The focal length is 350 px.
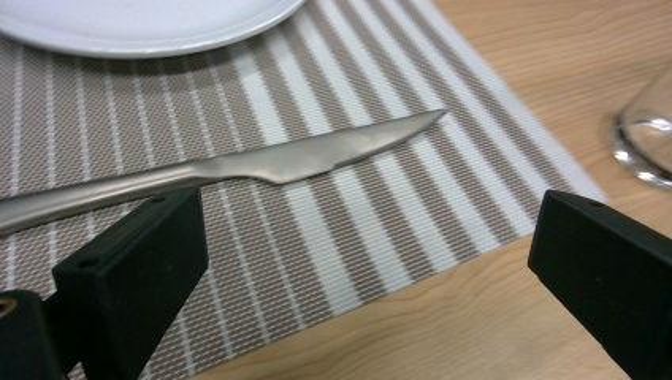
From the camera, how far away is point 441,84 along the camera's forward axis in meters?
0.203

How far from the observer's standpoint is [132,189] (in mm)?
138

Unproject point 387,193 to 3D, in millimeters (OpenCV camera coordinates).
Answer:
(23, 2, 158)

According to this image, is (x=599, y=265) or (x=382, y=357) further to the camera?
(x=382, y=357)

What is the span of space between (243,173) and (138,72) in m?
0.089

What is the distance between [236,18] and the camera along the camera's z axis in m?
0.202

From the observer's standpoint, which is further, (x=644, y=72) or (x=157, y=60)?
(x=644, y=72)

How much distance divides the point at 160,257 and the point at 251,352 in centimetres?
6.3

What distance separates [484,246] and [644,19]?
27.7cm

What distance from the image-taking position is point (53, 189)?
5.23 inches

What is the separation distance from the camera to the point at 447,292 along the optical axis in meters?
0.137

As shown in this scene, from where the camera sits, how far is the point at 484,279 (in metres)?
0.141

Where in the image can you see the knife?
[262, 162]

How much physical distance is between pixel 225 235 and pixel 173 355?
0.149 feet

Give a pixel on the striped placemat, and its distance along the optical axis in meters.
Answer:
(332, 228), 0.145 meters

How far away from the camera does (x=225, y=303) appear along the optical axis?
124mm

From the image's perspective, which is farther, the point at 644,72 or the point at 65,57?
the point at 644,72

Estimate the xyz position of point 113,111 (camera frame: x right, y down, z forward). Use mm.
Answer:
(-107, -38, 163)

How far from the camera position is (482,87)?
0.206 m
